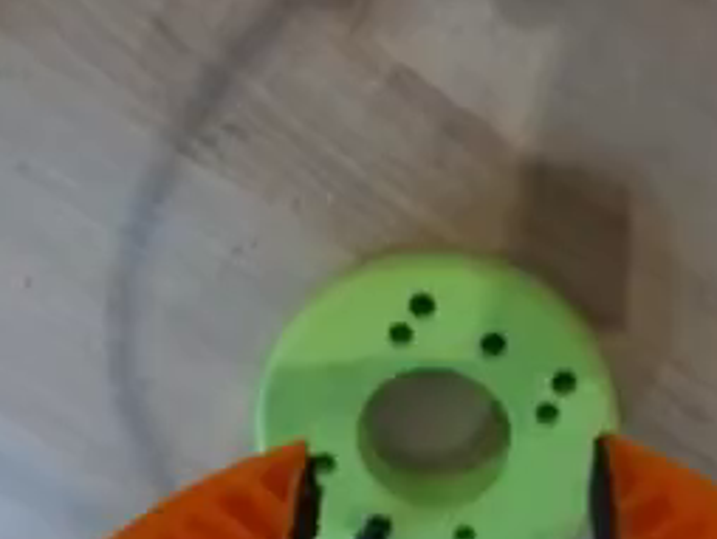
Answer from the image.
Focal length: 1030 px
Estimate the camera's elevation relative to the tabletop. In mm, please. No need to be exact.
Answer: 246 millimeters
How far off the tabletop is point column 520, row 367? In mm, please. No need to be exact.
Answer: 20 millimeters
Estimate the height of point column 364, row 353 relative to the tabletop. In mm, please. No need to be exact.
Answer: 19 millimeters
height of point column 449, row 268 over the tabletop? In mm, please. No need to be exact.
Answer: 17 millimeters
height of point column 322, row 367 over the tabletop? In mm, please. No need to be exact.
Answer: 19 millimeters
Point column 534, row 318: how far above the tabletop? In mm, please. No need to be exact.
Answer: 19 millimeters
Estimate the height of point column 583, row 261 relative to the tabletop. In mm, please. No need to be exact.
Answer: 0 millimeters
